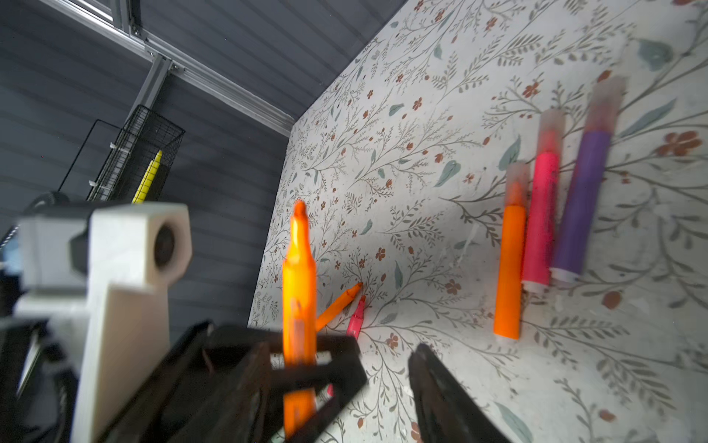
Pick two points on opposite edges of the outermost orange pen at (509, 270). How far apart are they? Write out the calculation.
Real span: about 12.8 cm
Endpoints: (506, 336), (516, 162)
Span in the image = sqrt((516 - 506)^2 + (336 - 162)^2) = 174 px
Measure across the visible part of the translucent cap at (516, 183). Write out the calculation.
Real span: about 3.5 cm
Endpoints: (515, 205), (518, 161)
Span in the image = sqrt((518 - 515)^2 + (205 - 161)^2) = 44 px
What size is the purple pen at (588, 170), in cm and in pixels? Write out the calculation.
Real span: about 14.1 cm
Endpoints: (563, 281), (610, 78)
Span in the image = sqrt((610 - 563)^2 + (281 - 78)^2) = 208 px
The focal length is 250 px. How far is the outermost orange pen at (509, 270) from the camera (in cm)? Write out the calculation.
Depth = focal length * real span / span in the image = 250 * 12.8 / 174 = 18.4 cm
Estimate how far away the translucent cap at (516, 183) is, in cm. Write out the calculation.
Depth = focal length * real span / span in the image = 250 * 3.5 / 44 = 19.9 cm
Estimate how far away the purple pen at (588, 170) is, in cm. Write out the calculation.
Depth = focal length * real span / span in the image = 250 * 14.1 / 208 = 16.9 cm
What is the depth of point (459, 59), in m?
0.304
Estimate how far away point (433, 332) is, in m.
0.233
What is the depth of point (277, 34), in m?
0.590
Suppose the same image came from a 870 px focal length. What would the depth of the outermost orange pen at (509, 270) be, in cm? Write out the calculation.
Depth = focal length * real span / span in the image = 870 * 12.8 / 174 = 64.0 cm
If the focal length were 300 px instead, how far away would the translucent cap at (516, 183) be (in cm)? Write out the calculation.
Depth = focal length * real span / span in the image = 300 * 3.5 / 44 = 23.9 cm
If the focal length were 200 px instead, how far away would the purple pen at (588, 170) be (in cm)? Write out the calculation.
Depth = focal length * real span / span in the image = 200 * 14.1 / 208 = 13.6 cm
